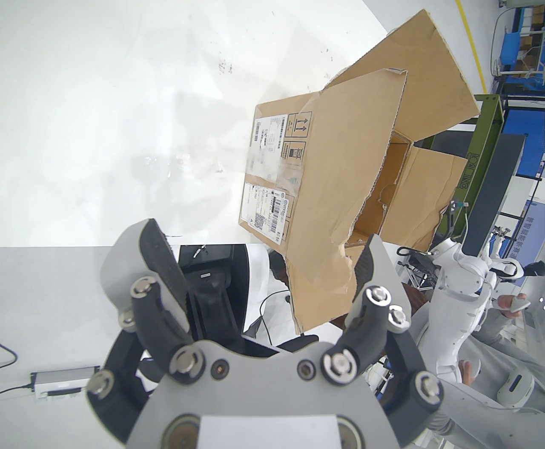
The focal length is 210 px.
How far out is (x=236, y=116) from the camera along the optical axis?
0.359 meters

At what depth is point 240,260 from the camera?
900 millimetres

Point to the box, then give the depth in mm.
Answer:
(323, 170), 231 mm

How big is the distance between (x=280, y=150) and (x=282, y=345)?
3.816 ft

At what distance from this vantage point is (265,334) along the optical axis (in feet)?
5.621

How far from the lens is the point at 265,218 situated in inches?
14.46

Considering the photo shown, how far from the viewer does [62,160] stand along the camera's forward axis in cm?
24.8

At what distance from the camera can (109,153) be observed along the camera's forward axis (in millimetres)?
275

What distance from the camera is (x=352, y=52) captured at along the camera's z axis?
455mm

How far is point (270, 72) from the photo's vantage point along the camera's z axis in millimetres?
366

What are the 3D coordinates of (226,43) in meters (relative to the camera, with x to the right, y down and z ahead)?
(-0.061, -0.294, 0.310)

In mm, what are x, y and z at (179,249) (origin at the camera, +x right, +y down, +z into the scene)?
(-301, 80, 714)

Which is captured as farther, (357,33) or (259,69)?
(357,33)

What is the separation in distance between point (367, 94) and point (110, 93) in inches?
12.27

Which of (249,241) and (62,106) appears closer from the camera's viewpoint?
(62,106)

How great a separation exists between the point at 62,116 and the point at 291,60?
1.268 ft

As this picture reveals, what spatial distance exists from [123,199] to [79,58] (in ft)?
0.606

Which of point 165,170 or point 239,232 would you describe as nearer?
point 165,170
